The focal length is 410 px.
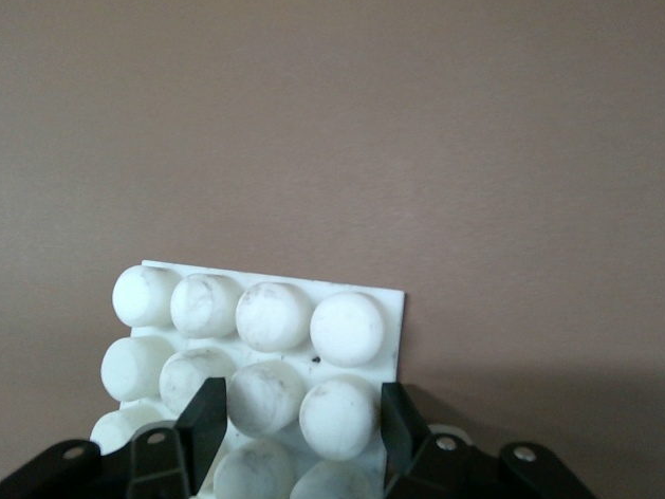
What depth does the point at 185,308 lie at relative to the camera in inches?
6.31

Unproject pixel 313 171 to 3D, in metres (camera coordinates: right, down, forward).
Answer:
(-0.008, -0.035, 0.183)

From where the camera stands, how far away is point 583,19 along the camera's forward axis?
153 mm

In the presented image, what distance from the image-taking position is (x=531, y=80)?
156mm

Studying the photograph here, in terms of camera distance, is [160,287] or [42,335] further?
[42,335]

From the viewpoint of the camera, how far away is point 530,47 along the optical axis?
158 millimetres

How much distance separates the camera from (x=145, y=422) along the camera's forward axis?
0.541ft

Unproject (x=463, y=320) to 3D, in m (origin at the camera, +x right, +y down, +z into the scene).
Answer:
(0.049, 0.027, 0.153)

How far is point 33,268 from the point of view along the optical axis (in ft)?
0.775

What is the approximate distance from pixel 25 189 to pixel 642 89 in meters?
0.316

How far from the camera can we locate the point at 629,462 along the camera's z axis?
0.427ft

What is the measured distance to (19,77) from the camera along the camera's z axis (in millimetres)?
265

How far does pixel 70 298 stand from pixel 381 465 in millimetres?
185

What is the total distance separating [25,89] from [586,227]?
12.76 inches

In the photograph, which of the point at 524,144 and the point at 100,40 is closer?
the point at 524,144

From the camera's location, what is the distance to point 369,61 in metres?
0.181

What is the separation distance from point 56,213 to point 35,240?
2.2 centimetres

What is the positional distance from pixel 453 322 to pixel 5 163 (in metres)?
0.286

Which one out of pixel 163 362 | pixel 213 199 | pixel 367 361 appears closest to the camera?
pixel 367 361

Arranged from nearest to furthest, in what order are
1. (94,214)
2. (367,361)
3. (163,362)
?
(367,361) → (163,362) → (94,214)

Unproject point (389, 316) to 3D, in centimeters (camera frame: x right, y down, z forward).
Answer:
(2.2, 2.6, 15.6)

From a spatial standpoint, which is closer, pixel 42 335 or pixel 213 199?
pixel 213 199
